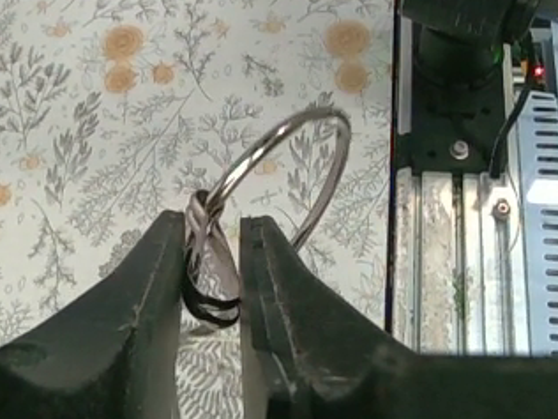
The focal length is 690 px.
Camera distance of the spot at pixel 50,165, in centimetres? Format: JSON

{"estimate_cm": 57}

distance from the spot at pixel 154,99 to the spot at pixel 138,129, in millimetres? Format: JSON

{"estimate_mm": 32}

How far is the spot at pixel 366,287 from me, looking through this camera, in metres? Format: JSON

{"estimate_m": 0.50}

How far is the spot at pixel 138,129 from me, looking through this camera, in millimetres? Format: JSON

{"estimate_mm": 573}

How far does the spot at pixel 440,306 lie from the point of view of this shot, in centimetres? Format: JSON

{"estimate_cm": 50}

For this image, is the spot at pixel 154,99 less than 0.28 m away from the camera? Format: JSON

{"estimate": false}

